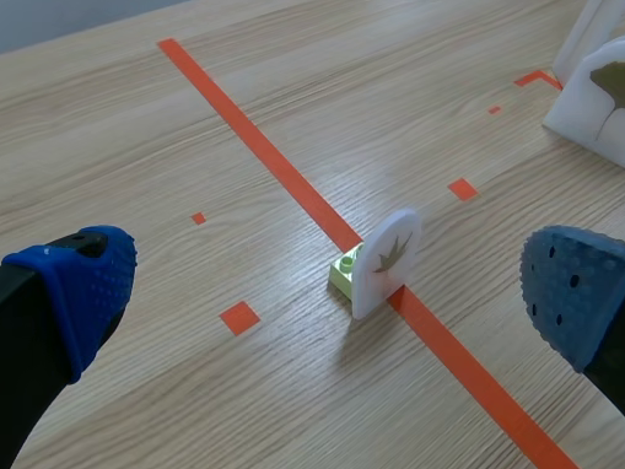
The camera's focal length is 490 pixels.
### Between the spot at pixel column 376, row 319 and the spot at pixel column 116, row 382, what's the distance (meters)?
0.171

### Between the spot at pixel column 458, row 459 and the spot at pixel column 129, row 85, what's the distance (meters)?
0.420

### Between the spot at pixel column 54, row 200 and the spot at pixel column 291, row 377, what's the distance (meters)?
0.232

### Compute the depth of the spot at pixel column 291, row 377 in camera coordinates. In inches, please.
11.8

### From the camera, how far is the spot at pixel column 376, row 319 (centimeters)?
33.0

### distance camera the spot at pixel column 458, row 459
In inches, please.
11.0

